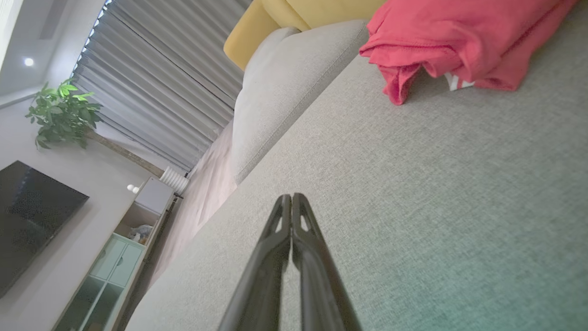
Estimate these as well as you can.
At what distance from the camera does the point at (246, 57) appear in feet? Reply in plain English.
From where the picture was taken, the point at (246, 57) is about 9 feet away.
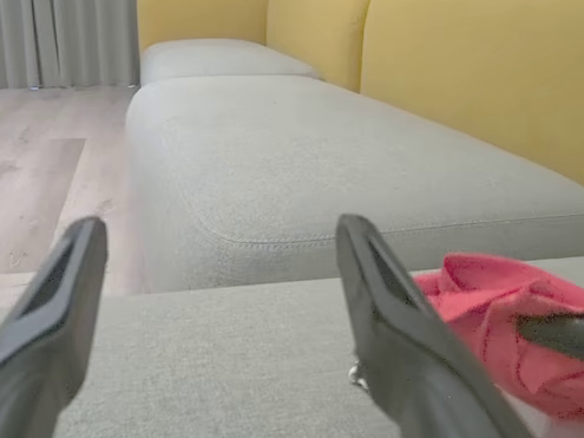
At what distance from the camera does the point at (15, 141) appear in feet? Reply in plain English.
From where the picture was taken, the point at (15, 141) is about 7 feet away.
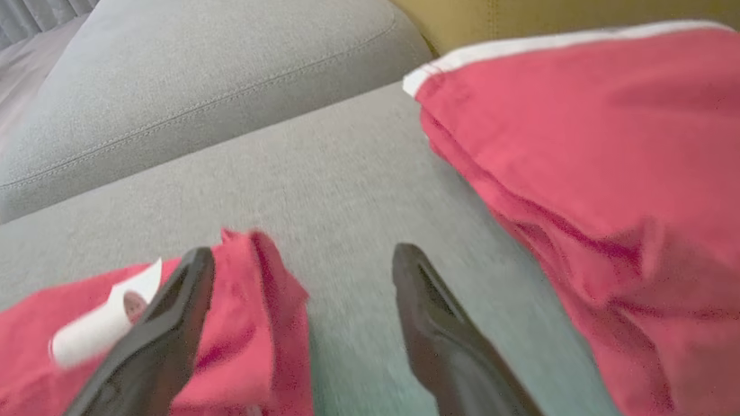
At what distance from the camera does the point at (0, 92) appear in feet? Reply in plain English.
From where the picture was taken, the point at (0, 92) is about 7 feet away.
